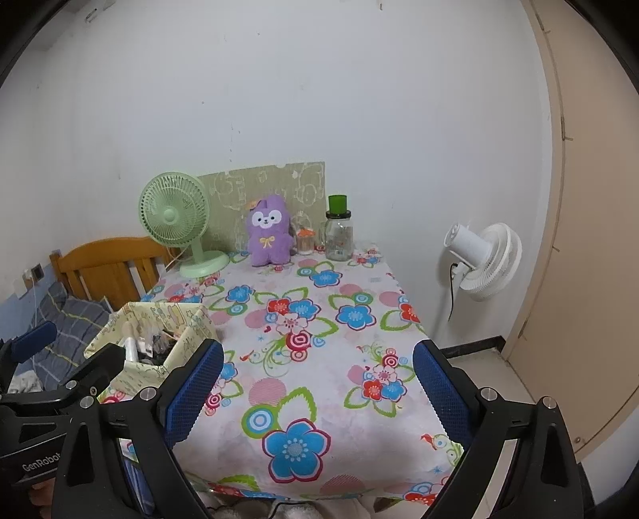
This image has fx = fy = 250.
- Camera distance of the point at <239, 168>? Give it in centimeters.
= 71.7
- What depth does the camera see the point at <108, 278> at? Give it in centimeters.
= 82.9
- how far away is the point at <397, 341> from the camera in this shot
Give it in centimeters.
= 41.2
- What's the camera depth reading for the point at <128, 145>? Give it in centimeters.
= 62.1
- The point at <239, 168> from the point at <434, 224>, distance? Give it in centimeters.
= 70.9
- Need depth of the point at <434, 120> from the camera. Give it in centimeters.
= 64.8
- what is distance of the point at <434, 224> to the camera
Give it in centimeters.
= 82.3
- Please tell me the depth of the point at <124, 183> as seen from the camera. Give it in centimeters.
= 68.4
